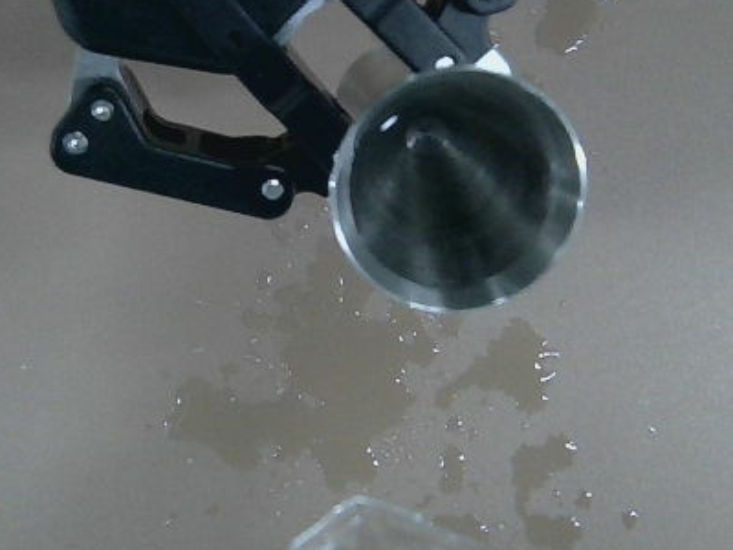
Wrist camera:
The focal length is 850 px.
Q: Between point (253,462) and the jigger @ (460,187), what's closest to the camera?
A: jigger @ (460,187)
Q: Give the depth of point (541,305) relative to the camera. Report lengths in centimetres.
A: 39.5
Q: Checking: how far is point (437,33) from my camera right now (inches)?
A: 7.6
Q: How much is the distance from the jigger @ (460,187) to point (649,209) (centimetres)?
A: 23.3
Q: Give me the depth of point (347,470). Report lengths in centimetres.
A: 39.7
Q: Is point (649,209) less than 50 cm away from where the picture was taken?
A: yes
